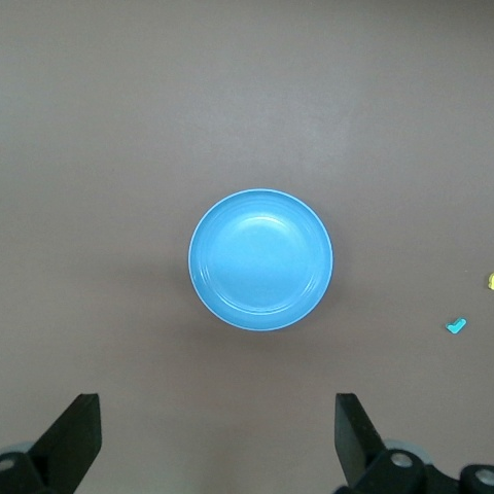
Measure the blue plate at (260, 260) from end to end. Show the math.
True size: about 19.9 cm
Edge pixels: (209, 310), (310, 209)
Apparent size = sqrt((310 - 209)^2 + (310 - 209)^2) = 143 px
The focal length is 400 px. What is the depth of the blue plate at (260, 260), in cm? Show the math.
Depth = focal length * true size / apparent size = 400 * 19.9 / 143 = 55.7 cm
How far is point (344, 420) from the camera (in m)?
0.14
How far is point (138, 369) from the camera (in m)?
0.61
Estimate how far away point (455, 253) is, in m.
0.55
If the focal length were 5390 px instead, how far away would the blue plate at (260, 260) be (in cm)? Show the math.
Depth = focal length * true size / apparent size = 5390 * 19.9 / 143 = 750.1 cm
